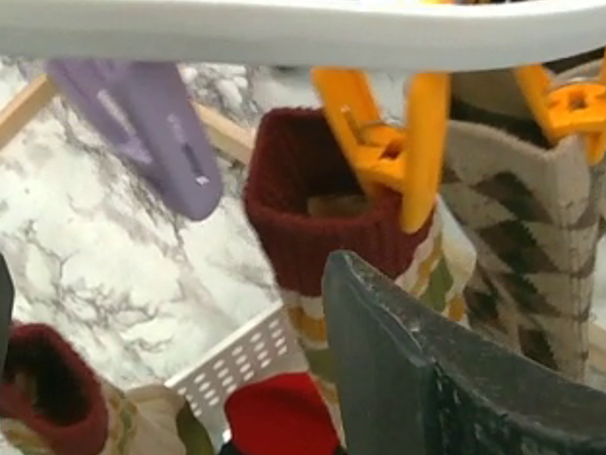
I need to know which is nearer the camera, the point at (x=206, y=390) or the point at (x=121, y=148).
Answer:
point at (x=121, y=148)
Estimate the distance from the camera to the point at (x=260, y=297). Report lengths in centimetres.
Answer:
59.1
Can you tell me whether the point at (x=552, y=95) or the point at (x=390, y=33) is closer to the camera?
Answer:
point at (x=390, y=33)
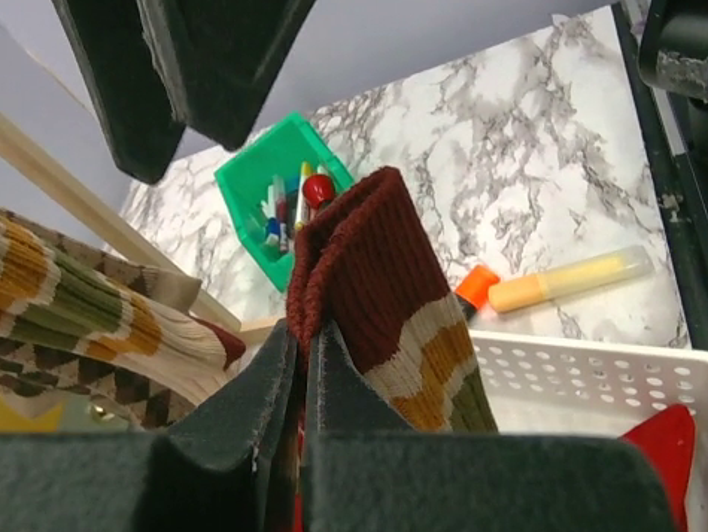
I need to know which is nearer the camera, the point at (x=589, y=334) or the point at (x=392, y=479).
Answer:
point at (x=392, y=479)
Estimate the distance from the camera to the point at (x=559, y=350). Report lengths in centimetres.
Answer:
34.8
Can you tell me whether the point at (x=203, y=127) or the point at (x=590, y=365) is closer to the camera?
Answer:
point at (x=203, y=127)
